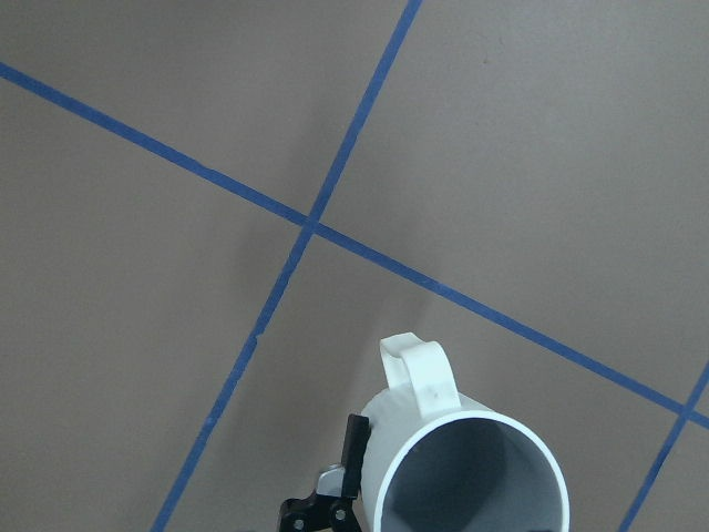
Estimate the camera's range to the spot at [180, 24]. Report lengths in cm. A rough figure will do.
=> The depth is 40 centimeters.
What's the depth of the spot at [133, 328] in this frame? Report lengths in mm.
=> 414 millimeters.
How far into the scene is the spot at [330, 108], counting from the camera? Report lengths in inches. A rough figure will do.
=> The depth is 16 inches.
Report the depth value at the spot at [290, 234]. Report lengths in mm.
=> It's roughly 422 millimeters from the lens.
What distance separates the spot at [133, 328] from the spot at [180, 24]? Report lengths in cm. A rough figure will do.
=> That's roughly 24 centimeters.
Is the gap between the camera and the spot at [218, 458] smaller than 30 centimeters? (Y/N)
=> N
